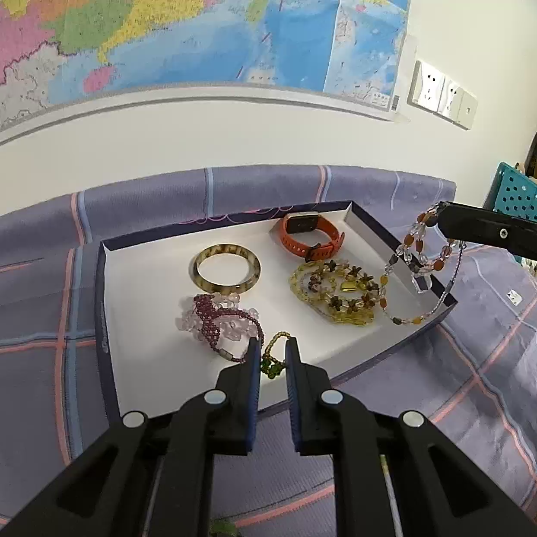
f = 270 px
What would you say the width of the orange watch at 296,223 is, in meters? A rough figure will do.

0.07 m

